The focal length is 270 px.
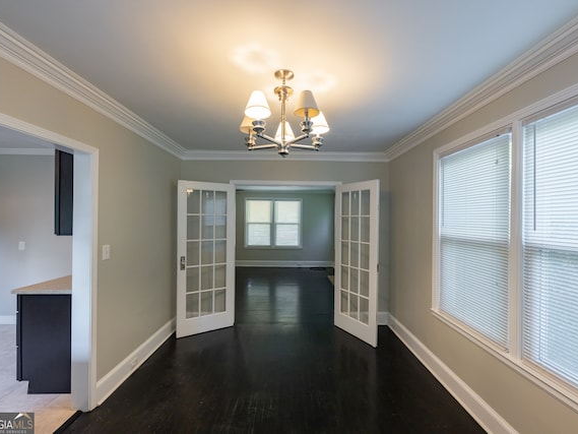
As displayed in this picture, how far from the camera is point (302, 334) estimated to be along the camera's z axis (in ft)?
11.9

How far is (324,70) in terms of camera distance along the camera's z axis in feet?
5.86

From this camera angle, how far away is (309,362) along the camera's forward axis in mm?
2935

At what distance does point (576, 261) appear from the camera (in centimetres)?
144

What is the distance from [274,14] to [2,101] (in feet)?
5.17

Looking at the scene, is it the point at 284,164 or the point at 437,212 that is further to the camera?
the point at 284,164

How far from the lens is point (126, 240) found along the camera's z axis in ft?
8.84

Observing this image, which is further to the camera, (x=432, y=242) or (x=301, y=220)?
(x=301, y=220)

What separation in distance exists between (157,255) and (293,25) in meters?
2.91

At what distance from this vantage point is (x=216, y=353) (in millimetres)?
3141

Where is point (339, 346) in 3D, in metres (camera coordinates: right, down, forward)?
(0.62, 1.57, 3.30)

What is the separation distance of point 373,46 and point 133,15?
1.24 meters

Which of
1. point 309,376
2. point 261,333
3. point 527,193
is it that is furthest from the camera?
point 261,333

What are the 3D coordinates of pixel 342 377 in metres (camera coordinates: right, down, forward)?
(0.53, 1.56, 2.64)

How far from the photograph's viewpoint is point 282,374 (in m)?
2.71

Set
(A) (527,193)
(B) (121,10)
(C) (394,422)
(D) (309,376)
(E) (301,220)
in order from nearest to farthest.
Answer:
1. (B) (121,10)
2. (A) (527,193)
3. (C) (394,422)
4. (D) (309,376)
5. (E) (301,220)

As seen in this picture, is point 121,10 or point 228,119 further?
point 228,119

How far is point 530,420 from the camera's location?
5.28 ft

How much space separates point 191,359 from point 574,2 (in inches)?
153

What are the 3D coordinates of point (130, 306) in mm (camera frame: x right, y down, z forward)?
(-1585, 896, 2765)

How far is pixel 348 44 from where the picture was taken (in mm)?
1508

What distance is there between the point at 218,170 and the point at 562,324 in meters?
3.86

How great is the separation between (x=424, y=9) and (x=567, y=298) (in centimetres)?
170
